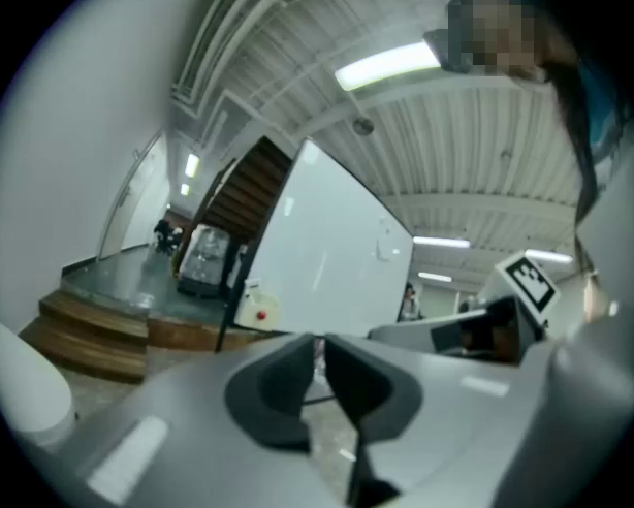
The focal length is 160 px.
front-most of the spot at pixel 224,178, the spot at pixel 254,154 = spot at pixel 254,154
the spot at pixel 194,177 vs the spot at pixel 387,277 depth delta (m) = 2.34
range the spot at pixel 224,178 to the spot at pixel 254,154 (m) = 1.02
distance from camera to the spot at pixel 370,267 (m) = 0.94
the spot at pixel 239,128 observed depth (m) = 1.90
